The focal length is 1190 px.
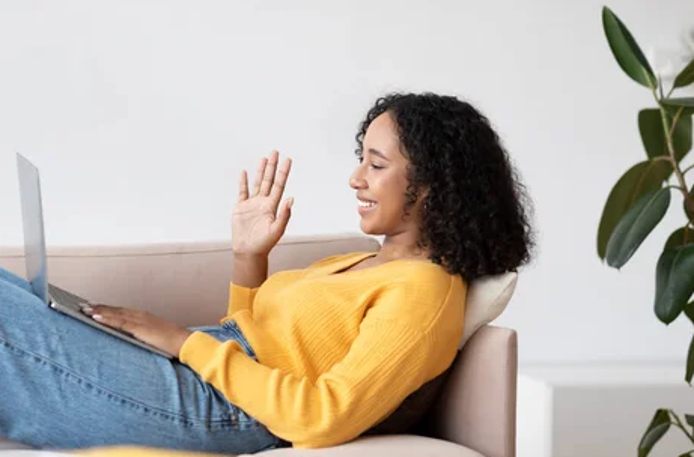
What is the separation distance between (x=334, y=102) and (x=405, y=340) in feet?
5.40

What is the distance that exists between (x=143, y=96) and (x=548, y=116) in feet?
4.02

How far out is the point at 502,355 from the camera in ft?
6.62

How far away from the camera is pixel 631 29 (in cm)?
370

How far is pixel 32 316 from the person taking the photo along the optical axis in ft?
6.29

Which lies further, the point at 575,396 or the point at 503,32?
the point at 503,32

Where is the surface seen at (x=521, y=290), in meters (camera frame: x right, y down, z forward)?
(0.53, 0.19, 3.63)

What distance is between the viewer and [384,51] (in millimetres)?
3511

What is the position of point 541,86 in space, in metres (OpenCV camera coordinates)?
(0.59, -0.43, 3.64)

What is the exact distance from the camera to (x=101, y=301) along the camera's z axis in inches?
95.9

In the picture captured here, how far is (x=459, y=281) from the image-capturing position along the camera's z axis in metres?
2.11

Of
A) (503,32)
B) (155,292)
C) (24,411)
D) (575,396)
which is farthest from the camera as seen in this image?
(503,32)

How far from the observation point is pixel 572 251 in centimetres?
368

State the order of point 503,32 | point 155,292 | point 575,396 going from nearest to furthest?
1. point 155,292
2. point 575,396
3. point 503,32

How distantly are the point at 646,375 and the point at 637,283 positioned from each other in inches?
24.7

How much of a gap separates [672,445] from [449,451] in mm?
1217

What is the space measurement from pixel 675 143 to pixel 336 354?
3.01 feet

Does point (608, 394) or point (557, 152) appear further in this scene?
point (557, 152)

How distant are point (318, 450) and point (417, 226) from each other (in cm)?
49

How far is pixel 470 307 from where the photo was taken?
2129 mm

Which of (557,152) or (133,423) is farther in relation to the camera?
(557,152)

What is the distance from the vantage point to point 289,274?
233 centimetres

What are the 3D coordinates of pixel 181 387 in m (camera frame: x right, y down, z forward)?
(-0.28, 0.26, 1.97)
